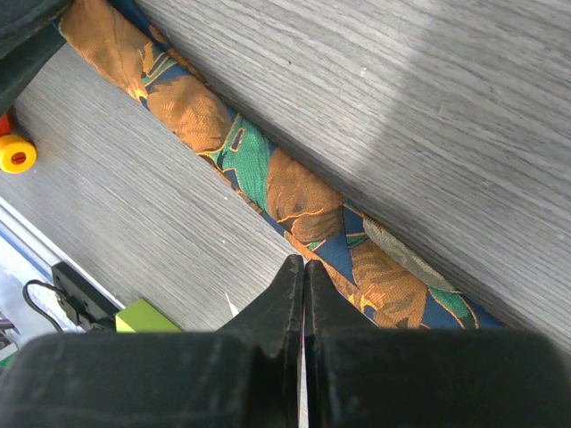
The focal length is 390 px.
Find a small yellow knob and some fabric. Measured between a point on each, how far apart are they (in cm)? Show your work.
Small yellow knob: at (12, 153), depth ≈ 28.1 cm
Fabric: at (107, 30), depth ≈ 17.8 cm
Difference across the image ≈ 13.1 cm
Depth difference = 28.1 - 17.8 = 10.3 cm
Total distance = √(difference across the image² + depth difference²) = √(13.1² + 10.3²) = 16.7 cm
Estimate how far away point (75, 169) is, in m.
0.28
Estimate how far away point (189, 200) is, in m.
0.22
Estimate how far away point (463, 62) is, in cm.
11.9
